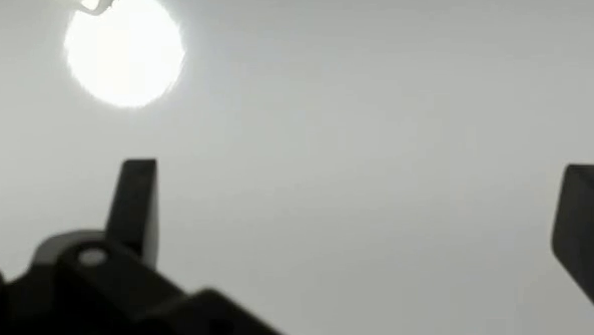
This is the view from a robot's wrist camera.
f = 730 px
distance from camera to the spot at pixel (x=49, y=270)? ~11.3 centimeters
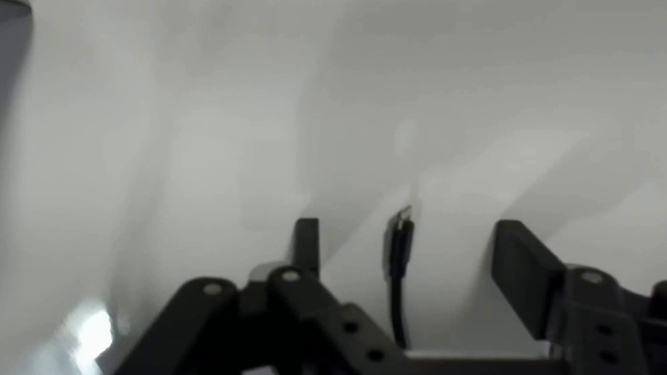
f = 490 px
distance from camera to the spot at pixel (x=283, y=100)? ~15.6 centimeters
